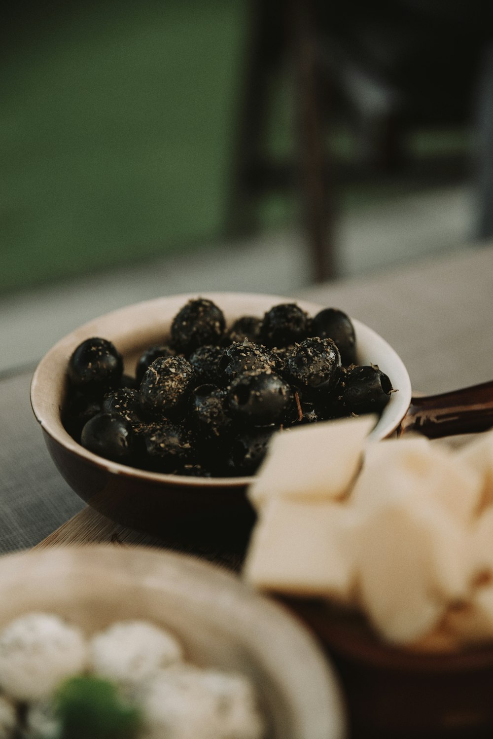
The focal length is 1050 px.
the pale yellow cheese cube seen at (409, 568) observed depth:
0.272 m
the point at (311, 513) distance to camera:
0.286 m
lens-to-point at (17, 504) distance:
0.401 m
